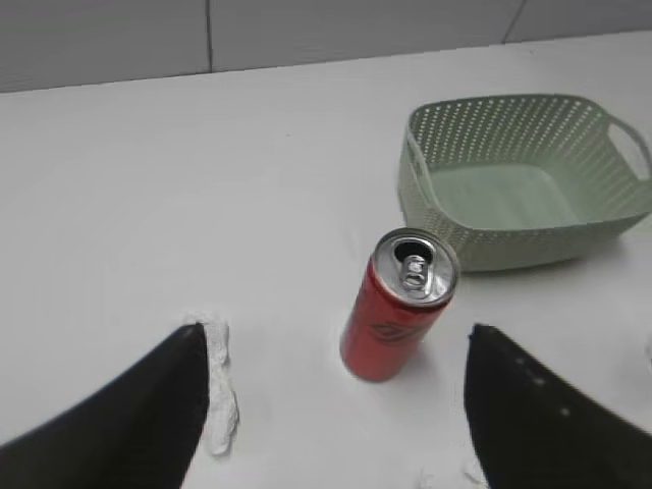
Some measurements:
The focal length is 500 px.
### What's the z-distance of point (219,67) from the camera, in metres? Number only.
0.592

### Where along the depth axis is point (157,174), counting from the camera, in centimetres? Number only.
49.5

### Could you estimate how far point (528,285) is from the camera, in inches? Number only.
18.3

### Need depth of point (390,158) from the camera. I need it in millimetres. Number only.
542

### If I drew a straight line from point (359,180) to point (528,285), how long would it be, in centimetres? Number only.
19.1

